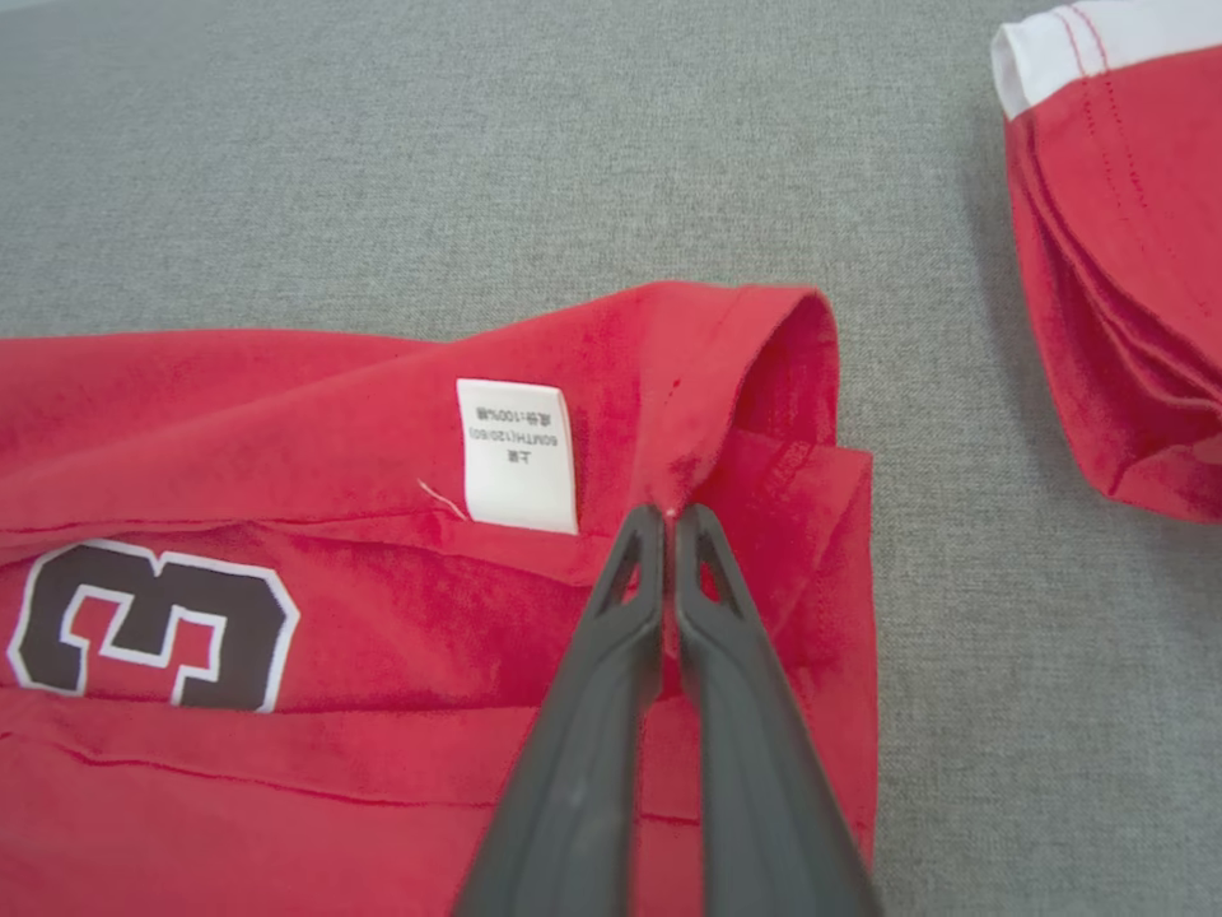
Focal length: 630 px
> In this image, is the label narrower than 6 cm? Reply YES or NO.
YES
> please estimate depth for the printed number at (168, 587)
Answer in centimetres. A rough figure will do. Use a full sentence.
The distance from the camera to the printed number at (168, 587) comes out to 16 cm.
